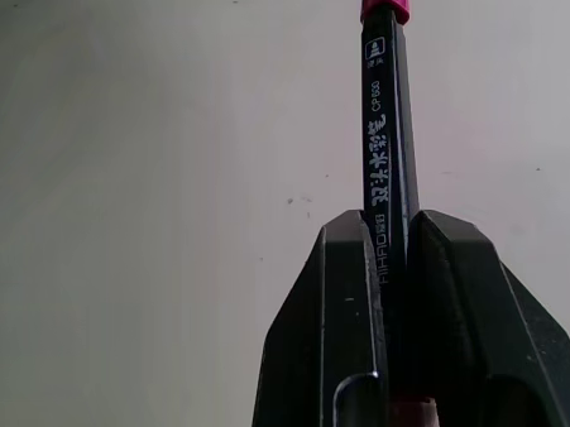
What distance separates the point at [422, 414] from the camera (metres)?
0.076 m.
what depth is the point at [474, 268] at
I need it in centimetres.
6.8 cm.
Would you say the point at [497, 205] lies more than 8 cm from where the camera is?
Yes.
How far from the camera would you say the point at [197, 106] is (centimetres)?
23.3 cm.
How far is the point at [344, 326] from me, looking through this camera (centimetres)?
6.1 cm.
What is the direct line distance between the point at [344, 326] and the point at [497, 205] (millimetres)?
145 mm.
